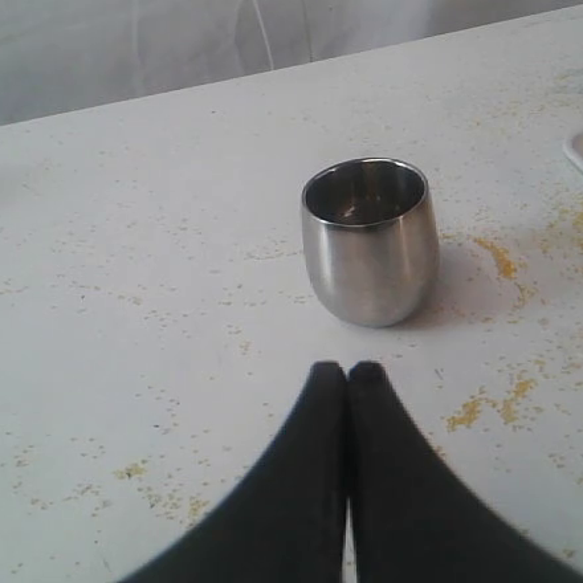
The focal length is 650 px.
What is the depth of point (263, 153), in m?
0.538
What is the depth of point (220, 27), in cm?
71.9
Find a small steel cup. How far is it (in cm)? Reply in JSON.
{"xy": [367, 211], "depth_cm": 36.7}
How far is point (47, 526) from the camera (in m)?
0.281
